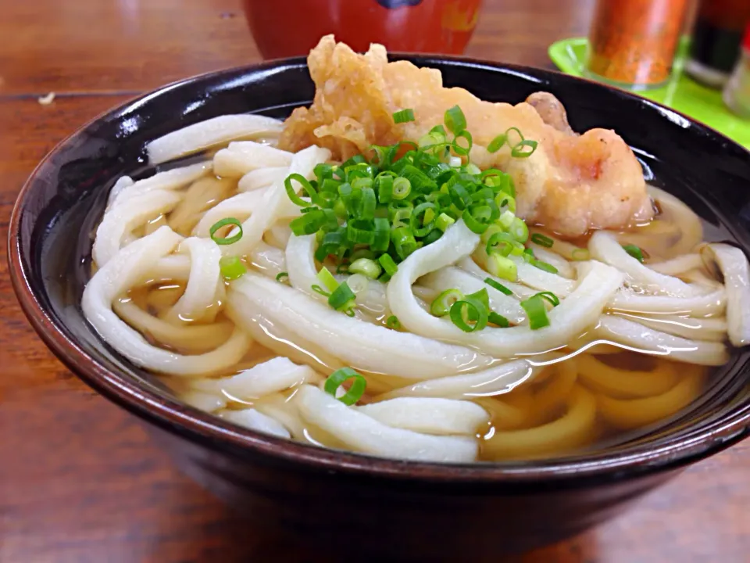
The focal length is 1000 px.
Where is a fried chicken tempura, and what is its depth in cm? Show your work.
Position in the image: (539, 179)
Edges: (311, 73), (648, 198)
Size in the image = sqrt((648 - 311)^2 + (198 - 73)^2) = 359 px
Physical size: about 9.5 cm
Distance from the camera = focal length * physical size / size in the image = 1000 * 9.5 / 359 = 26.5 cm
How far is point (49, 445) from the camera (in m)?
0.235
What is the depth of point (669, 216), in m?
0.275
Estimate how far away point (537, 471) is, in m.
0.176
